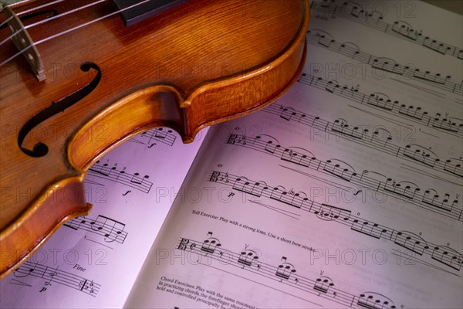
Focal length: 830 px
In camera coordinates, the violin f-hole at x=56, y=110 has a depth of 476 mm.
